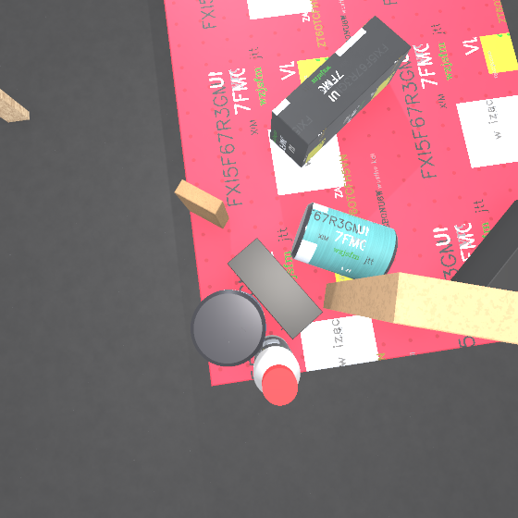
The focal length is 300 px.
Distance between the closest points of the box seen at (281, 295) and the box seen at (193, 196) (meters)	0.051
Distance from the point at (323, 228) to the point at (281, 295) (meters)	0.088
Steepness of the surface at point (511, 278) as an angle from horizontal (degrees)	0
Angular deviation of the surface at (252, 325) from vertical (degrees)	90
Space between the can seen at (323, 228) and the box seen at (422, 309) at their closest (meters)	0.005
